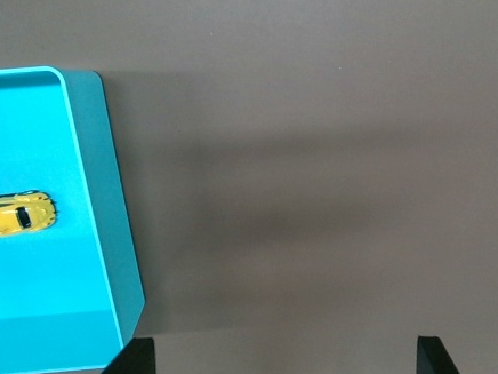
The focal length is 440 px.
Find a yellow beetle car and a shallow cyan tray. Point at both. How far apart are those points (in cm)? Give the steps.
Yellow beetle car: at (3, 219), depth: about 49.6 cm
Shallow cyan tray: at (110, 229), depth: about 46.5 cm
Gap across the image: about 13.6 cm
Depth gap = 49.6 - 46.5 = 3.1 cm
Total distance = sqrt(gap across the image^2 + depth gap^2) = sqrt(13.6^2 + 3.1^2) = 13.9 cm
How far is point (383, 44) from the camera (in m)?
0.499
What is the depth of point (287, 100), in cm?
51.0
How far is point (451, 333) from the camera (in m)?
0.619
